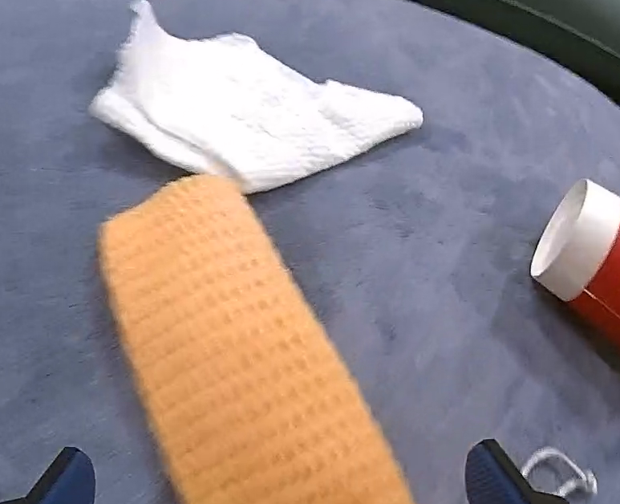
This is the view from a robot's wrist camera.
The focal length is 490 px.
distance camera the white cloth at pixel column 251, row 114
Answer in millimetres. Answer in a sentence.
Measured from the camera, the white cloth at pixel column 251, row 114 is 205 mm away.
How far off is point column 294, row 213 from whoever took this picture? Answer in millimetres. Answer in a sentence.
Point column 294, row 213 has a depth from the camera of 198 mm.
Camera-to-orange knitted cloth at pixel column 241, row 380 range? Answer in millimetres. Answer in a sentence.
Seen from the camera, the orange knitted cloth at pixel column 241, row 380 lies at a depth of 141 mm.
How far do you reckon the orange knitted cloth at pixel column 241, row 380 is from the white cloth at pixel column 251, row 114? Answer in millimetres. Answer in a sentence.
The real-world distance between the orange knitted cloth at pixel column 241, row 380 and the white cloth at pixel column 251, row 114 is approximately 116 mm.
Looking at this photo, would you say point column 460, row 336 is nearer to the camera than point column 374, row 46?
yes
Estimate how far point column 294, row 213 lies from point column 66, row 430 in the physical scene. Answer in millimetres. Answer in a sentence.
The Euclidean distance from point column 66, row 430 to point column 294, row 213 measures 118 mm.
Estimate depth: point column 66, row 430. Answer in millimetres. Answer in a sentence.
From the viewpoint of this photo, point column 66, row 430 is 137 mm away.
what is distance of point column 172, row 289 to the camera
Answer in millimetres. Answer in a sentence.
The image puts point column 172, row 289 at a depth of 152 mm.
